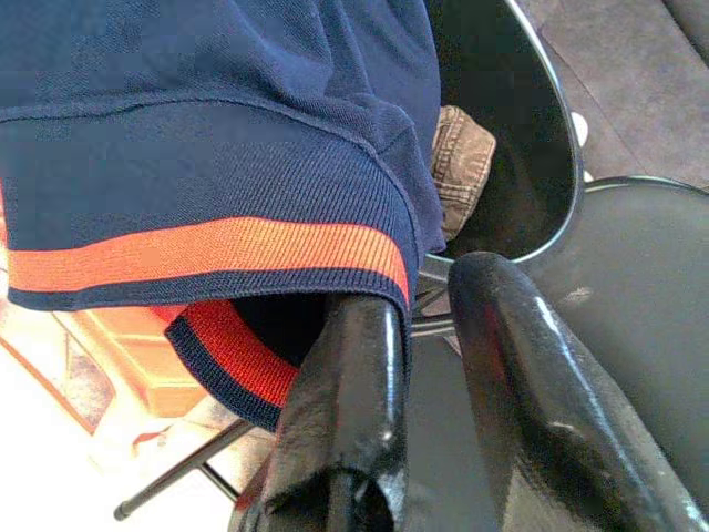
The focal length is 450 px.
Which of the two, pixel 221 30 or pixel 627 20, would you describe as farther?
pixel 627 20

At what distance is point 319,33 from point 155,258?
7.7cm

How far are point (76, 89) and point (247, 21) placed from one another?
4.7 centimetres

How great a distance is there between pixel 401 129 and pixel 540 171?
0.246m

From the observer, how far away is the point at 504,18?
33.3 cm

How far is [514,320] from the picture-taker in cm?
6.9

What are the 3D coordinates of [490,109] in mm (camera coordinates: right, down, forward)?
(108, -123, 365)

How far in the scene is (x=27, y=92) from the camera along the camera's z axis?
0.116 metres

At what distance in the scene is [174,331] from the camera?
109 mm

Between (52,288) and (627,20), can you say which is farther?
(627,20)

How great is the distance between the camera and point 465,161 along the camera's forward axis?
34.0cm

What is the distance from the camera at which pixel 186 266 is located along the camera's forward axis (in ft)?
0.303

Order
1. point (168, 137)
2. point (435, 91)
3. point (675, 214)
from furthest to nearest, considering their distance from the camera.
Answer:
point (675, 214), point (435, 91), point (168, 137)

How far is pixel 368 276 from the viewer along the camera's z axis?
0.078m

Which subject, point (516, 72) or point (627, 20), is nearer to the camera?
point (516, 72)

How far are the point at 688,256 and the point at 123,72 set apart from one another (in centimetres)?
45.4

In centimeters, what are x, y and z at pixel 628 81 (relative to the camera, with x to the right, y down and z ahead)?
(47.2, -31.1, 78.2)

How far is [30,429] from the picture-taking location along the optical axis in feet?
2.047

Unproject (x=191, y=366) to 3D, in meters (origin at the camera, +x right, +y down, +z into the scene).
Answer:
(-0.039, 0.025, 0.104)

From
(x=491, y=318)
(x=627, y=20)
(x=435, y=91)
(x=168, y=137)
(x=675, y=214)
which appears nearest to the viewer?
(x=491, y=318)

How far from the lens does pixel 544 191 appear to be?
0.332 m

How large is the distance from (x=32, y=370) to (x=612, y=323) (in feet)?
2.410

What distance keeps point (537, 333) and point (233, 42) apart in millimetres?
95
